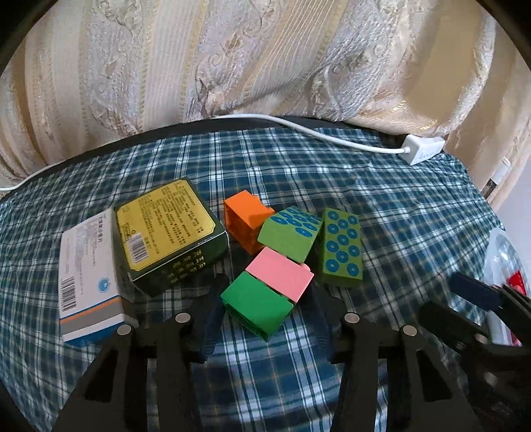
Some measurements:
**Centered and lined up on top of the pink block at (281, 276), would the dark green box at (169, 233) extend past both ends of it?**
Yes

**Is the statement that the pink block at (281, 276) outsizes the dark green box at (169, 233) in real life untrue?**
Yes

